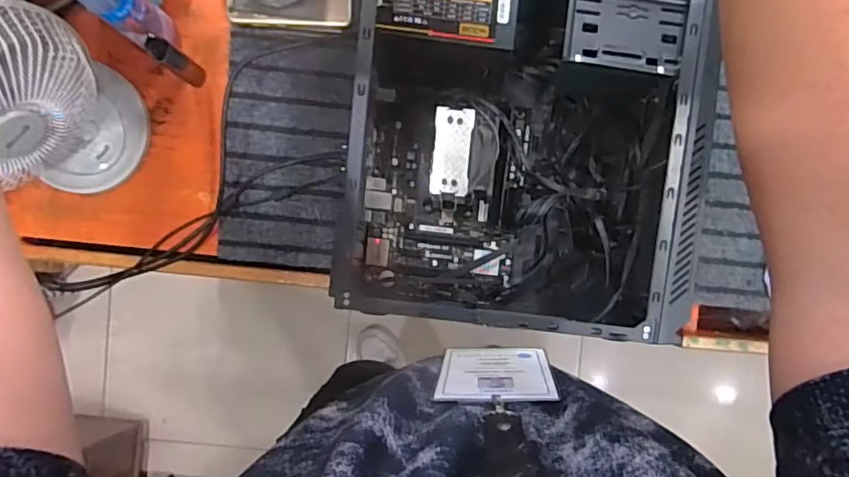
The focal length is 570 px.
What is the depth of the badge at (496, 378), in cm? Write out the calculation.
Edges: (433, 393), (558, 393)
Real span ≈ 10.6 cm
Apparent span = 558 − 433 = 125 px
Distance from the camera = focal length × real span / apparent span = 570 × 10.6 / 125 = 48.3 cm
